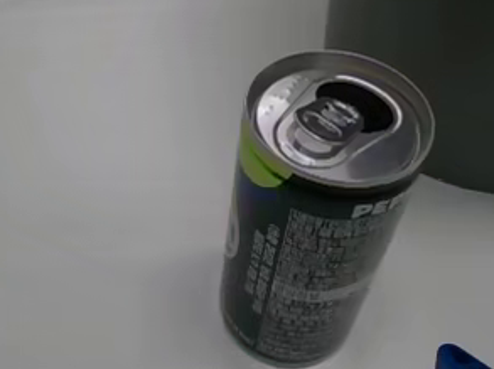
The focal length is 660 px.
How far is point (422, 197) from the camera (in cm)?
29.6
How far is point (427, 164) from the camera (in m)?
0.300
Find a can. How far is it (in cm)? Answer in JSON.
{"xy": [322, 171], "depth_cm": 17.4}
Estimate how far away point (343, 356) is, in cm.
24.5
